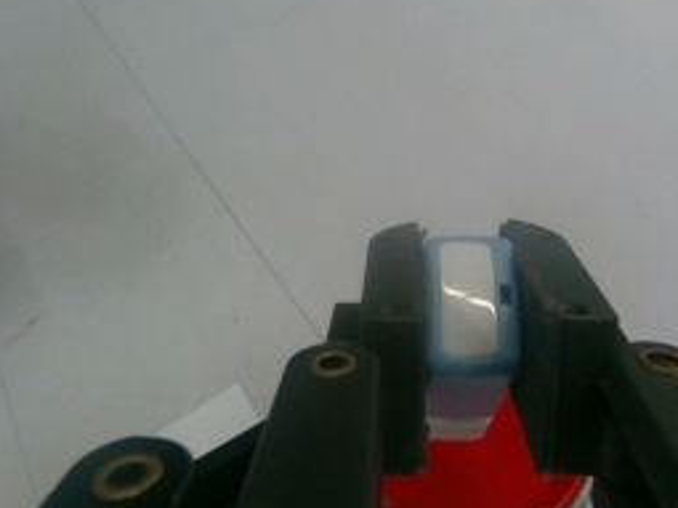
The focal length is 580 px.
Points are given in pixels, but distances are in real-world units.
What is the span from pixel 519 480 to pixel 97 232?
0.182m

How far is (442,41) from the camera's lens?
29.1cm

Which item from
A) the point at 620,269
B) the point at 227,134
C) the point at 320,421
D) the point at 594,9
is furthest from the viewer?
the point at 594,9

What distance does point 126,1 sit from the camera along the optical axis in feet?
1.156

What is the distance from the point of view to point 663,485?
0.053 metres

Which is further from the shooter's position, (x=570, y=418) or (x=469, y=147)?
(x=469, y=147)

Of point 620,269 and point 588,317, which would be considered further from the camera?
point 620,269

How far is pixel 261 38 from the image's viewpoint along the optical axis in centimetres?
31.2

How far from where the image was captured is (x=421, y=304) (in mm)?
79

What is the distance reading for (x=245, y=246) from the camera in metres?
0.225

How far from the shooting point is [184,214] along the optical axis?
240 mm

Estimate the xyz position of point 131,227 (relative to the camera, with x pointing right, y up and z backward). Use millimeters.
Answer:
(-81, 11, -239)

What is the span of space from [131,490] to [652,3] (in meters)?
0.337

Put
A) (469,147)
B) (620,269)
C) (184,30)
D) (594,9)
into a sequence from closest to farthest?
(620,269), (469,147), (594,9), (184,30)

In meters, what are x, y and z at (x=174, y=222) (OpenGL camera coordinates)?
(-0.064, 0.013, -0.238)

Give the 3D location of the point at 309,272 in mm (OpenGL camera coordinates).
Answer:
(-10, -7, -213)

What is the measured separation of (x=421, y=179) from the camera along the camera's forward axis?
0.233 meters

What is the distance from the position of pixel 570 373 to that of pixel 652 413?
1.4 cm

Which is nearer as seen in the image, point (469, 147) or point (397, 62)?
point (469, 147)

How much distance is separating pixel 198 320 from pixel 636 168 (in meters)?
0.178

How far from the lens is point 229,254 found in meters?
0.224

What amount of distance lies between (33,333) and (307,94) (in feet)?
0.496

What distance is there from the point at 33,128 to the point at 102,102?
3.3 centimetres
